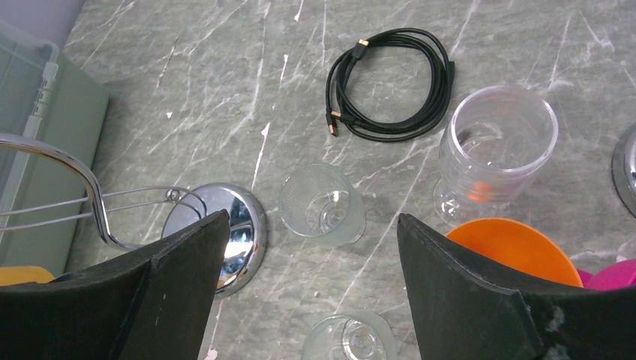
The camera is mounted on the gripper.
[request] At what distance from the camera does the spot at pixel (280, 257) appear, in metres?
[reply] approx. 0.395 m
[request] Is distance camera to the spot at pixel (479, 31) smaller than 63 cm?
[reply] yes
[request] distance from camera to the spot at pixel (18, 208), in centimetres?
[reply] approx. 40.0 cm
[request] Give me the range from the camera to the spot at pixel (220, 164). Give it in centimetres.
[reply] approx. 45.9 cm
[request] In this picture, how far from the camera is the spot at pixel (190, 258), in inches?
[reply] approx. 4.2 in
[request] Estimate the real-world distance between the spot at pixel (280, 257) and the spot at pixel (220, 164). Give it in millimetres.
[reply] approx. 161 mm
